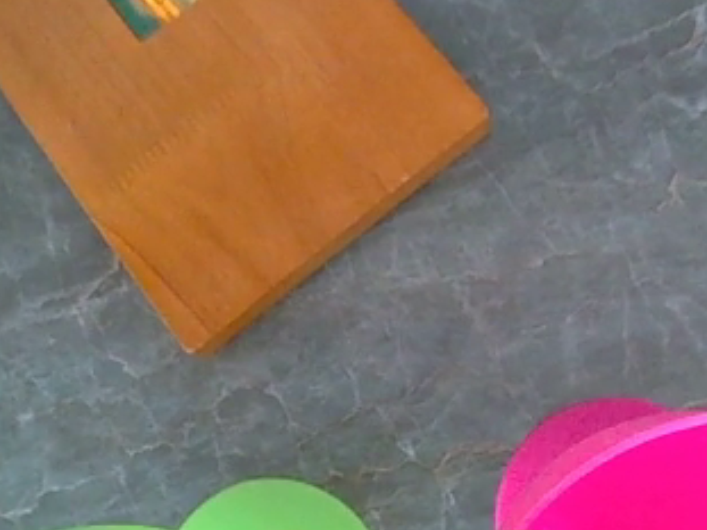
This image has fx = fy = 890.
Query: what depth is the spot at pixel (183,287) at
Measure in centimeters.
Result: 28.2 centimeters
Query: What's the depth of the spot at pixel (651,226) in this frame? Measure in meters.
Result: 0.279 meters
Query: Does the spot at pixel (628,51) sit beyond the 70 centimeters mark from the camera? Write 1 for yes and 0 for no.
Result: 0
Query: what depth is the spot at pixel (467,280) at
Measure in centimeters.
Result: 28.7 centimeters
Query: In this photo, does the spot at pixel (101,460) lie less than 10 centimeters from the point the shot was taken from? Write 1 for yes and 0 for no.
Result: 0
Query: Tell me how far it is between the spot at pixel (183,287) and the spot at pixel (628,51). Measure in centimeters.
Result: 16.4 centimeters
